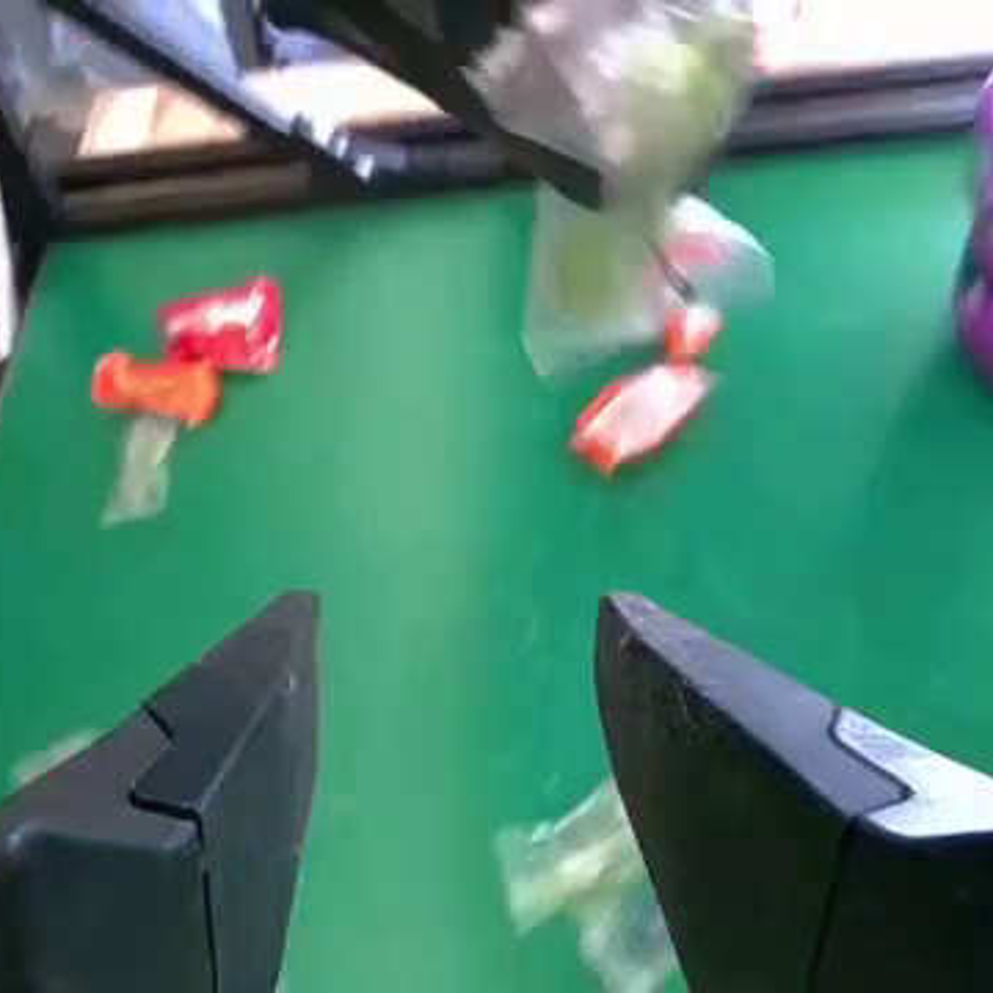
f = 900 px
Suppose the red candy packet at (649, 401) got nudged directly away from the orange-wrapped candy at (164, 387). Would it move to the left or right in the image?
(A) right
(B) left
(A)
Suppose an object were set at the exact midpoint of the red candy packet at (649, 401) and the orange-wrapped candy at (164, 387). Would it show up right of the red candy packet at (649, 401) in the image?
(A) yes
(B) no
(B)
